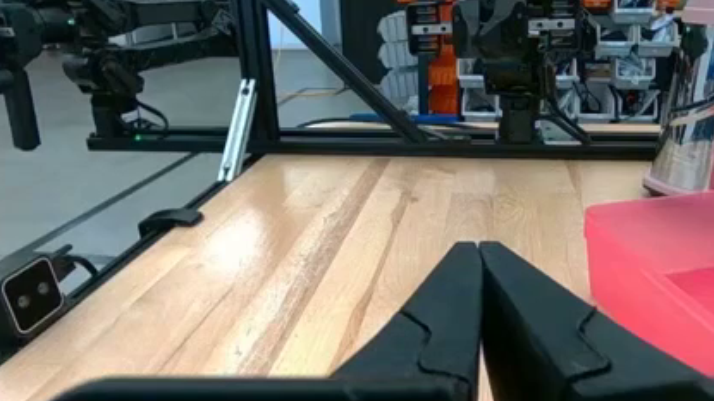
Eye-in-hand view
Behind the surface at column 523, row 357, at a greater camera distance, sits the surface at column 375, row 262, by forty-three centimetres.
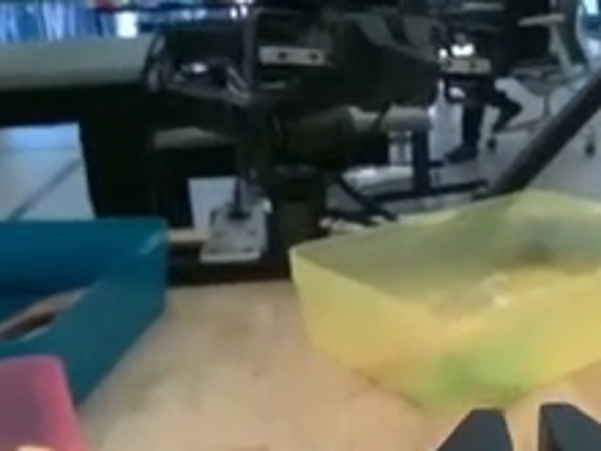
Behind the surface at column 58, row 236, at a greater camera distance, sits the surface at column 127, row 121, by thirty-seven centimetres.
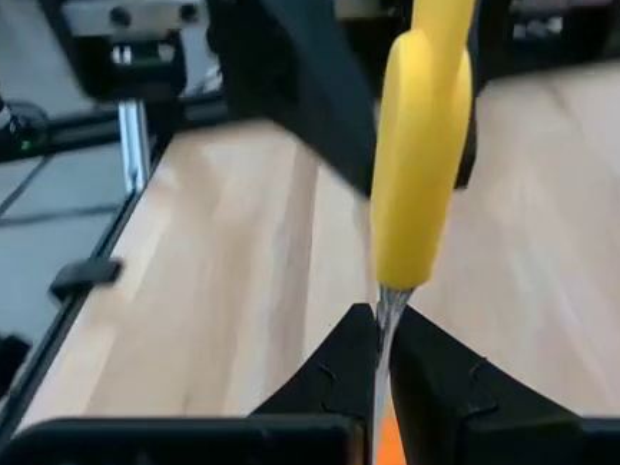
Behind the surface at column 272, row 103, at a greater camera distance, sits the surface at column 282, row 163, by thirty-three centimetres.
